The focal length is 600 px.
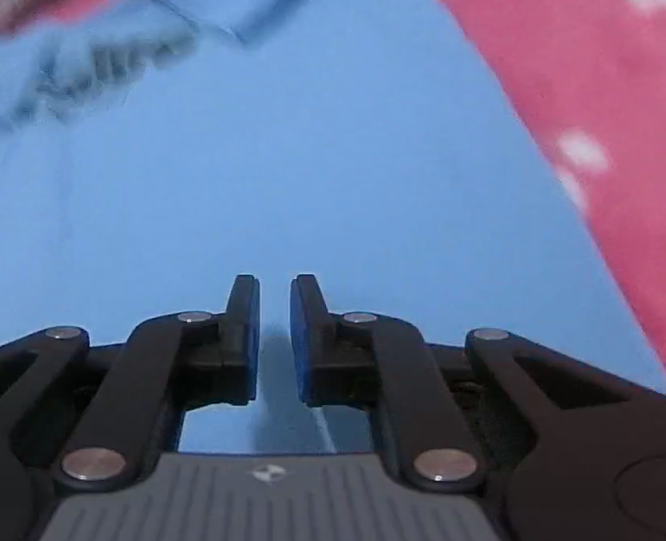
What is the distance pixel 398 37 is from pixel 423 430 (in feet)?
0.72

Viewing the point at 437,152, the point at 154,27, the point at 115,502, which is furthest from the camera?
the point at 154,27

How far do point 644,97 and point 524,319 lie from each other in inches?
3.58

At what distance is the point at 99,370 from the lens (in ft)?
0.27

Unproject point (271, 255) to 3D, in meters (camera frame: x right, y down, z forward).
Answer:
(-0.021, -0.005, 0.203)

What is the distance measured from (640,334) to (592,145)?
2.78 inches

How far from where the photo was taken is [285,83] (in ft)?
0.90

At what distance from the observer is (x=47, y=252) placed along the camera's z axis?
0.26 m

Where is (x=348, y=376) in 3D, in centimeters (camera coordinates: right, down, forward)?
(0.3, 1.7, 9.4)

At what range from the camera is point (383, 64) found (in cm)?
24.3

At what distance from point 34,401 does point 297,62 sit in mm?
247

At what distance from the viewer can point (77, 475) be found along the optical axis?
57mm

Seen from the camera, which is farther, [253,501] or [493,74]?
[493,74]

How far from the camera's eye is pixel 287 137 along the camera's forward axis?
244 mm

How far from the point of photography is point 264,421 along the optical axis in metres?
0.15

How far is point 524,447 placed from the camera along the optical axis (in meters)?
0.07

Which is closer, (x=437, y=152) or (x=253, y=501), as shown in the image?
(x=253, y=501)

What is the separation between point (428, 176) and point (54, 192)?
0.21 m

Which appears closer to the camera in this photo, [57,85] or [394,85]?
[394,85]

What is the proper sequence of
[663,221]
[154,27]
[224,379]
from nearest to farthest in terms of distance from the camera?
[224,379] < [663,221] < [154,27]

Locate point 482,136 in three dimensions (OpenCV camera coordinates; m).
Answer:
(0.050, -0.043, 0.190)

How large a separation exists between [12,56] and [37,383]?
489 mm

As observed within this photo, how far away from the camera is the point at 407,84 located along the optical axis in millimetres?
225
